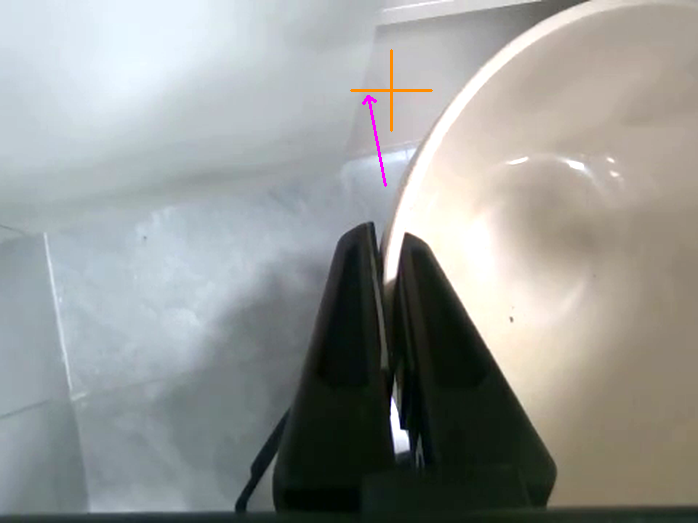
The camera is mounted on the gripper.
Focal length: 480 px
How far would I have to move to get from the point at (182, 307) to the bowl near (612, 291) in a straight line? 611 mm
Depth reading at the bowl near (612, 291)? 168 mm
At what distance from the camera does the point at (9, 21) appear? 221 mm
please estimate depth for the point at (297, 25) 279 mm
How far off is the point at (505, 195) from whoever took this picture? 161 mm
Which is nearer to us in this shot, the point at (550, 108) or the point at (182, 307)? The point at (550, 108)
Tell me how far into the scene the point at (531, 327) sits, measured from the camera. 168 mm
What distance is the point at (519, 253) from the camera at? 166 mm
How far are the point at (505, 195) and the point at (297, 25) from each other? 185 mm
